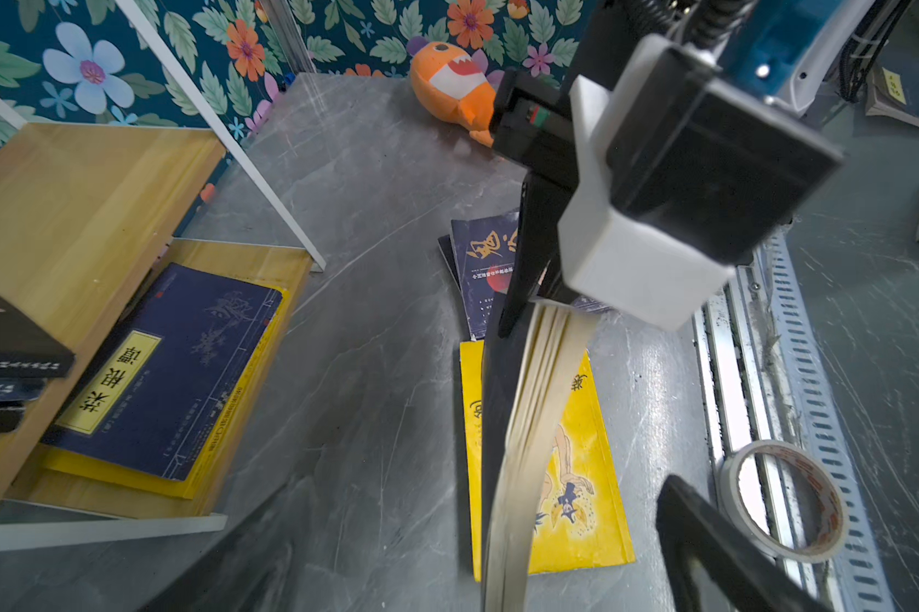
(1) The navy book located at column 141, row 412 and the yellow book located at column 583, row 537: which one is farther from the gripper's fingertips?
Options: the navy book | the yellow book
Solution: the navy book
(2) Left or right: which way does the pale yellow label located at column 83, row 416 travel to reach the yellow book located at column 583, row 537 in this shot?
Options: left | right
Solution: right
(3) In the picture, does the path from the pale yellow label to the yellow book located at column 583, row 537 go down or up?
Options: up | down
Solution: down
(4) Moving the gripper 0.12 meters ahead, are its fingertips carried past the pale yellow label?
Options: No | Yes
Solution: No
